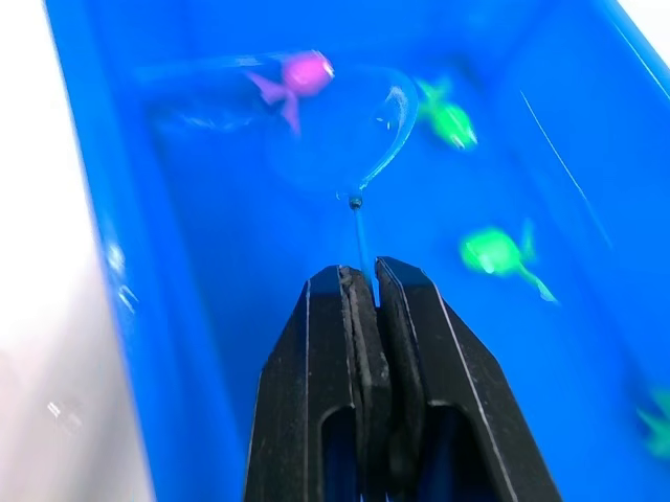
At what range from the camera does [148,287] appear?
0.302ft

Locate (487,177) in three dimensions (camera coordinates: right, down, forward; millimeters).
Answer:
(75, -35, 203)

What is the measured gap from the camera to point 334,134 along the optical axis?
0.184 m

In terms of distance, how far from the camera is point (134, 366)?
0.273 feet

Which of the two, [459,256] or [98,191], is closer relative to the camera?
[98,191]

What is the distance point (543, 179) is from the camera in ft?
0.671

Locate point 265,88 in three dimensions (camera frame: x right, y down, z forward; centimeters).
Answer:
(-3.1, -7.2, 18.3)

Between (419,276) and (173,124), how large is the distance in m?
0.143

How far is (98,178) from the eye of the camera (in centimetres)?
9.6

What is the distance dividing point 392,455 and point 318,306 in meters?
0.026

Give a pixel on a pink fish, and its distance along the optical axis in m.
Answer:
[298,73], 0.181 m

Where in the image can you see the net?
(345,124)

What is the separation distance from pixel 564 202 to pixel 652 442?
110 mm

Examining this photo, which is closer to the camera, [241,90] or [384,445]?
[384,445]

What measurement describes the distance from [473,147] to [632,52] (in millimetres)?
72

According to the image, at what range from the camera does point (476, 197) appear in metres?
0.196

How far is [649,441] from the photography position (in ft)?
0.557

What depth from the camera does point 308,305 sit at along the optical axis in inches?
2.81

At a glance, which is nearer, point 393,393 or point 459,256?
point 393,393
